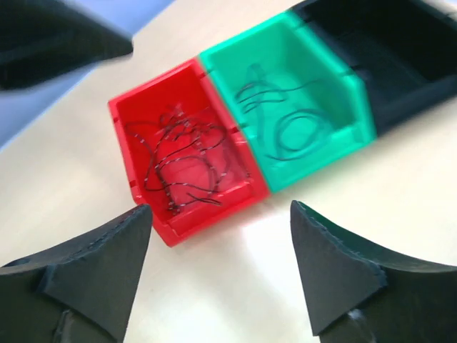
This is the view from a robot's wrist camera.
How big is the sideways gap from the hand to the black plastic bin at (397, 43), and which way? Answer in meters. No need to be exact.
About 0.21 meters to the right, I think.
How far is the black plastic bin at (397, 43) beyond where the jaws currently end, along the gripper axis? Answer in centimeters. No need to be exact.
The black plastic bin at (397, 43): 26 centimeters.
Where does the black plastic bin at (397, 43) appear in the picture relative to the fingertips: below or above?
The black plastic bin at (397, 43) appears above the fingertips in the picture.
